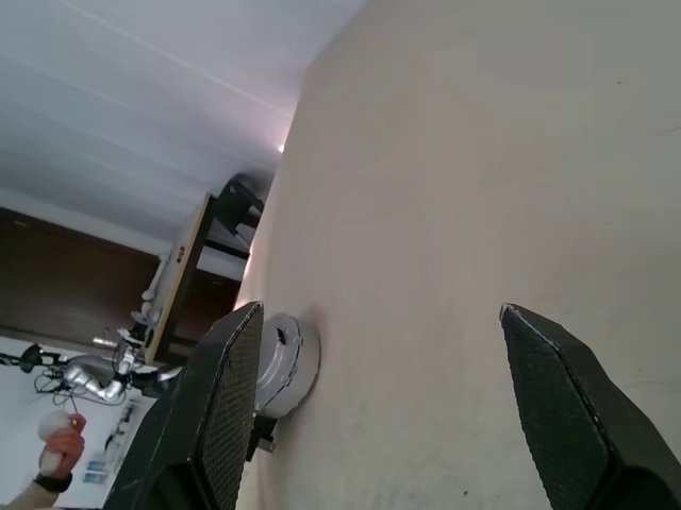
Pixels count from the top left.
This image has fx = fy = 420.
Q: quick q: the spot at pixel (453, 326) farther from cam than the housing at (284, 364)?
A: No.
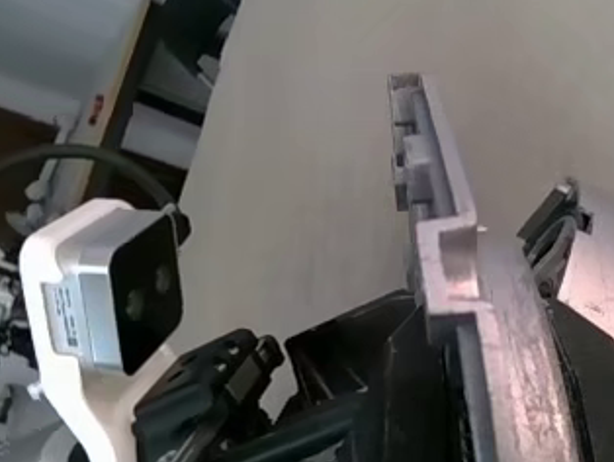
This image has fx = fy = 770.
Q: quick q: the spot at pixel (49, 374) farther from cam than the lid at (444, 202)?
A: Yes.
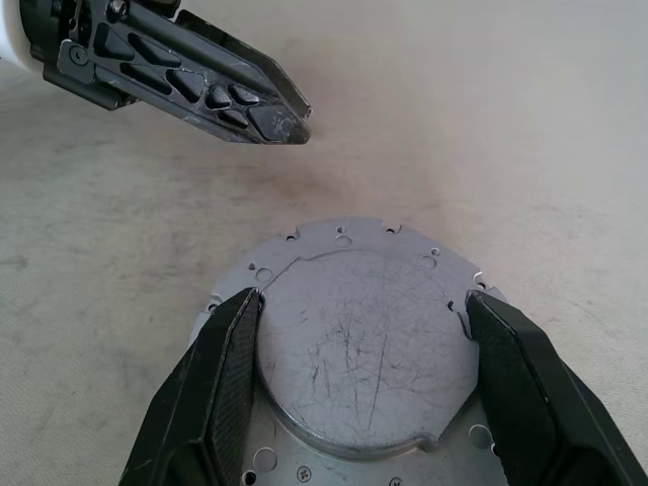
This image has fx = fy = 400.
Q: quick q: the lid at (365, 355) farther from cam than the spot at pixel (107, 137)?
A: No.
